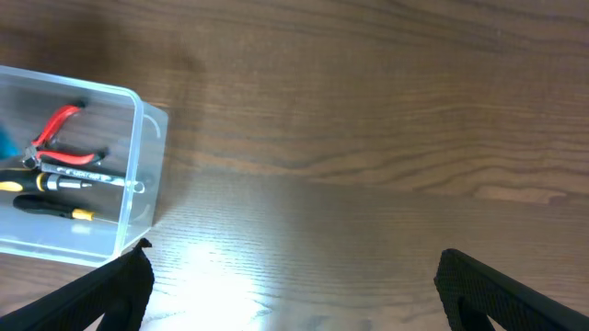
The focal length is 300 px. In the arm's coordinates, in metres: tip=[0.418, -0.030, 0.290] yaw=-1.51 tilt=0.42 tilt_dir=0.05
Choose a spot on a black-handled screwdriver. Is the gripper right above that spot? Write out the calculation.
Black-handled screwdriver: pixel (31, 203)
Spot straight below the gripper: (291, 189)
Error right in the image ~ -0.333 m
Error up in the image ~ -0.020 m
Image right, in the arm's axes = (cos(yaw), sin(yaw)) = (cos(-1.51), sin(-1.51)) = (0.061, -0.998)
Image up, in the arm's axes = (-sin(yaw), cos(yaw)) = (0.998, 0.061)
Move = error right * image right + error up * image up = -0.333 * (0.061, -0.998) + (-0.020) * (0.998, 0.061) = (-0.040, 0.331) m
Goal = tip + move = (0.418, -0.030) + (-0.040, 0.331) = (0.378, 0.301) m
Length of the move = sqrt((-0.040)**2 + 0.331**2) = 0.333 m
Lined up (within 0.02 m)? 0.333 >= 0.02, so no
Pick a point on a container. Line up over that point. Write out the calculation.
Container: pixel (120, 125)
Spot straight below the gripper: (291, 189)
Error right in the image ~ -0.229 m
Error up in the image ~ 0.083 m
Image right, in the arm's axes = (cos(yaw), sin(yaw)) = (cos(-1.51), sin(-1.51)) = (0.061, -0.998)
Image up, in the arm's axes = (-sin(yaw), cos(yaw)) = (0.998, 0.061)
Move = error right * image right + error up * image up = -0.229 * (0.061, -0.998) + 0.083 * (0.998, 0.061) = (0.069, 0.234) m
Goal = tip + move = (0.418, -0.030) + (0.069, 0.234) = (0.487, 0.204) m
Length of the move = sqrt(0.069**2 + 0.234**2) = 0.244 m
Lined up before the move (within 0.02 m)? 0.244 >= 0.02, so no
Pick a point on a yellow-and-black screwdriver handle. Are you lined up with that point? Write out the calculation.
Yellow-and-black screwdriver handle: pixel (19, 179)
Spot straight below the gripper: (291, 189)
Error right in the image ~ -0.345 m
Error up in the image ~ 0.011 m
Image right, in the arm's axes = (cos(yaw), sin(yaw)) = (cos(-1.51), sin(-1.51)) = (0.061, -0.998)
Image up, in the arm's axes = (-sin(yaw), cos(yaw)) = (0.998, 0.061)
Move = error right * image right + error up * image up = -0.345 * (0.061, -0.998) + 0.011 * (0.998, 0.061) = (-0.010, 0.345) m
Goal = tip + move = (0.418, -0.030) + (-0.010, 0.345) = (0.408, 0.315) m
Length of the move = sqrt((-0.010)**2 + 0.345**2) = 0.345 m
Lined up (within 0.02 m)? 0.345 >= 0.02, so no
